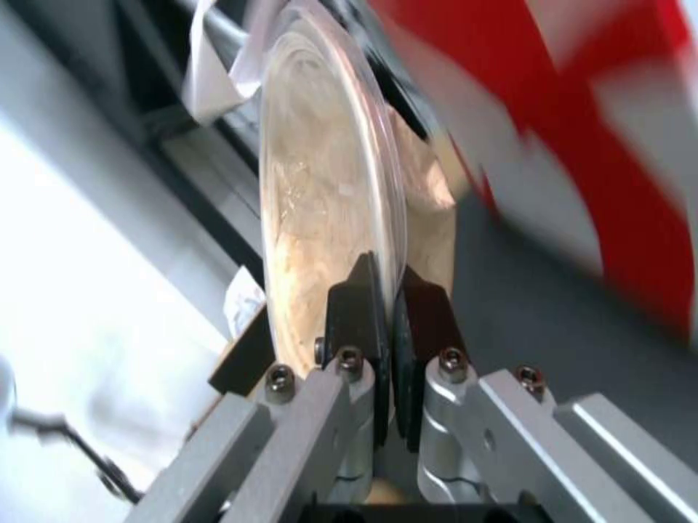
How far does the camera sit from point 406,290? 11.4 centimetres.
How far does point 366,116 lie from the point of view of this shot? 12.4 centimetres.
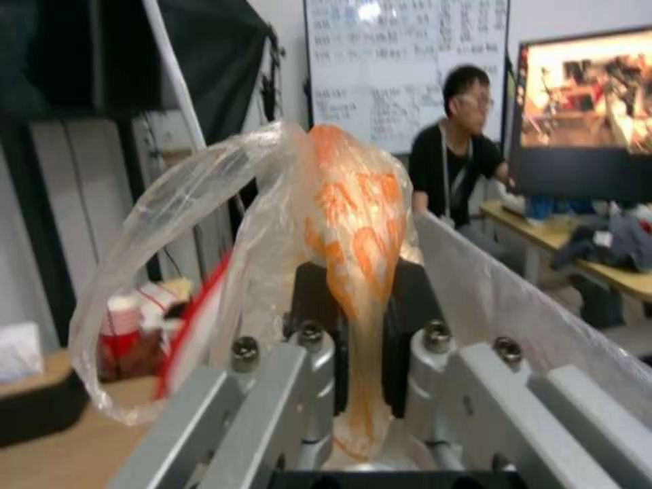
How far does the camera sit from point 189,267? 168.4 centimetres.
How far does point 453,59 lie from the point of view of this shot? 236.5 centimetres.
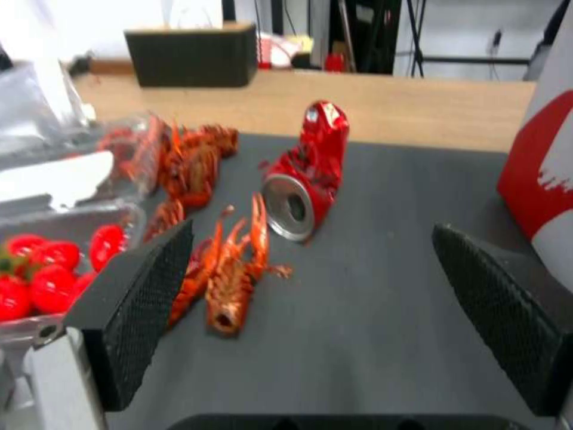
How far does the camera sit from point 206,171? 33.2 centimetres.
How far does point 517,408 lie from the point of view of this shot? 17.1 centimetres.
